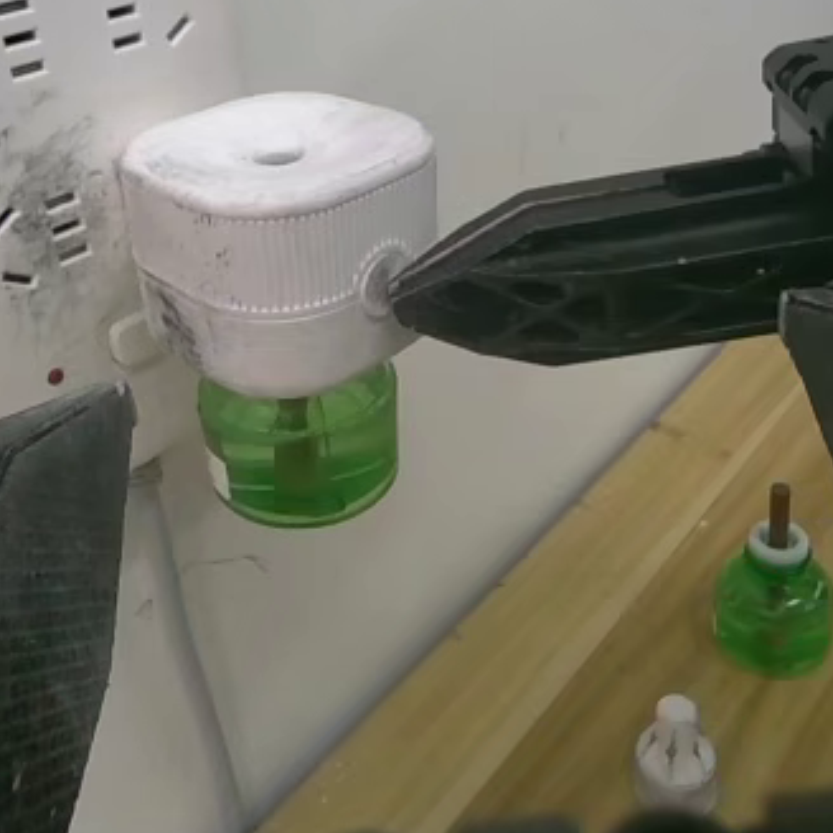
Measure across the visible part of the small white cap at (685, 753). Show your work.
Actual span ≈ 2.6 cm
Endpoints: (636, 753), (714, 753)
Span in the image = 714 - 636 = 78 px
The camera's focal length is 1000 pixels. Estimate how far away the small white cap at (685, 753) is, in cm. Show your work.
Distance from the camera = focal length × actual span / span in the image = 1000 × 2.6 / 78 = 33.3 cm
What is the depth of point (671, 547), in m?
0.429
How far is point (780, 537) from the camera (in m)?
0.393
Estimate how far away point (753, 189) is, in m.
0.169
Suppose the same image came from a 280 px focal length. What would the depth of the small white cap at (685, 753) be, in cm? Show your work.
Distance from the camera = focal length × actual span / span in the image = 280 × 2.6 / 78 = 9.3 cm
